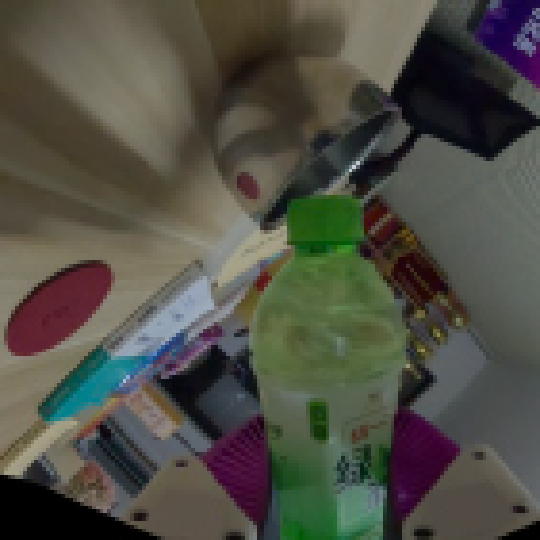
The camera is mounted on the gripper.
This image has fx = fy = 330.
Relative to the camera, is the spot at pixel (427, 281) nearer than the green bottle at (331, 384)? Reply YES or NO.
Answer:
NO
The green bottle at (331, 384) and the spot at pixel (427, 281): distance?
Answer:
319.5 centimetres
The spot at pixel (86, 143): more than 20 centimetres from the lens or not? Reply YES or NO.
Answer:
NO
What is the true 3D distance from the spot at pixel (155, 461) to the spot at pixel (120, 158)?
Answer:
418.0 centimetres
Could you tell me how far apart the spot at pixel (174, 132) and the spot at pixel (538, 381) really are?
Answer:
329.0 centimetres
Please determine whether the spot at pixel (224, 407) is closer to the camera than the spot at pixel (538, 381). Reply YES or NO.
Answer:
NO
